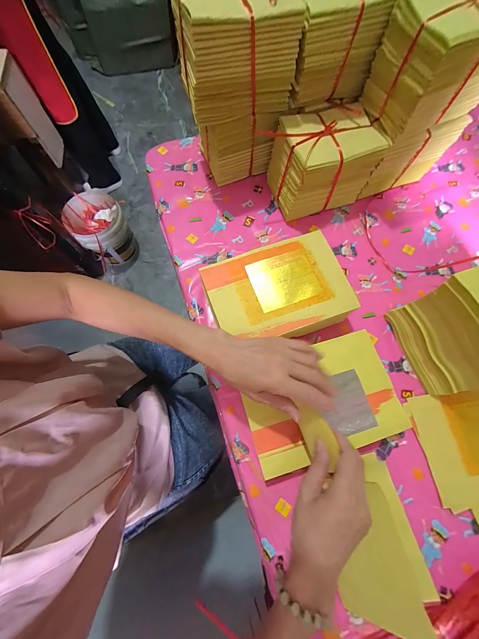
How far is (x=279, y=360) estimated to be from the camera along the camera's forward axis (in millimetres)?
270

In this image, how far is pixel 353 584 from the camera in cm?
32.5

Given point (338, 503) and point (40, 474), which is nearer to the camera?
point (40, 474)

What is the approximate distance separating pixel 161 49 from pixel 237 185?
1945mm

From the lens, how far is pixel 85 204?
3.769 feet

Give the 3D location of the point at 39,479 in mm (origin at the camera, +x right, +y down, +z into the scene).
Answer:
(-173, 139, 210)

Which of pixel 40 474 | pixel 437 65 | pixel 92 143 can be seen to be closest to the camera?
pixel 40 474

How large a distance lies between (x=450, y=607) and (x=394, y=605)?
4.32 inches

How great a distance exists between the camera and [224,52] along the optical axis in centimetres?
33.2

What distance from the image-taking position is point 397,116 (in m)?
0.398

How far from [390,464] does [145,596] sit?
27.89 inches

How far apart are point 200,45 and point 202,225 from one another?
0.251 metres

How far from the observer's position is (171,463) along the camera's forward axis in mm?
478

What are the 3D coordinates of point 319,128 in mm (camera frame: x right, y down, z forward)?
(138, -328, 415)

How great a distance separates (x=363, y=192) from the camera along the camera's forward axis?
1.711 feet

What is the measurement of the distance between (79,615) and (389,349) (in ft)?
1.682

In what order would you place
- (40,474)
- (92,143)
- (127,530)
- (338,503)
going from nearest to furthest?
1. (40,474)
2. (338,503)
3. (127,530)
4. (92,143)

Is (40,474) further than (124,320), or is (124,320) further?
(124,320)

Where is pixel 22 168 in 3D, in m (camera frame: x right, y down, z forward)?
(-1.172, -0.818, 1.309)

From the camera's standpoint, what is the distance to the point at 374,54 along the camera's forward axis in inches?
15.07

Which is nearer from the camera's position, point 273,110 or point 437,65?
point 437,65

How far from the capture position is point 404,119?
38.6cm

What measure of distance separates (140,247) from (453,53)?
1319mm
